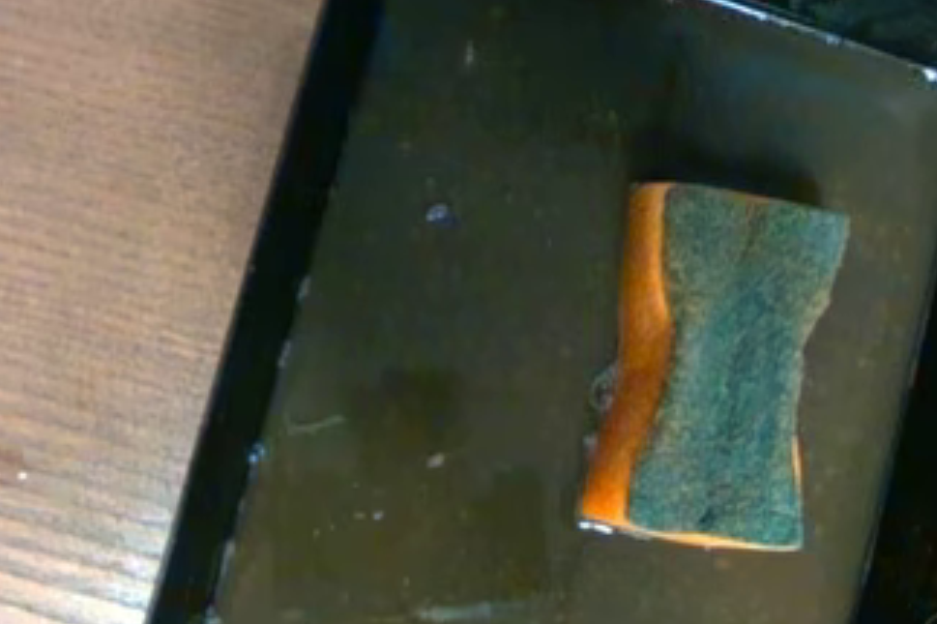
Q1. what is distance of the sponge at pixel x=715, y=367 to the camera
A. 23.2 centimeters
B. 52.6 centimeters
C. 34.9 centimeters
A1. A

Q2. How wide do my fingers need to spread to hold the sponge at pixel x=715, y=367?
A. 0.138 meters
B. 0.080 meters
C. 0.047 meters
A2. C

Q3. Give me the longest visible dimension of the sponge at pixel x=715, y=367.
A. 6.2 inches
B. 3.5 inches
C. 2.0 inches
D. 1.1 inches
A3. B

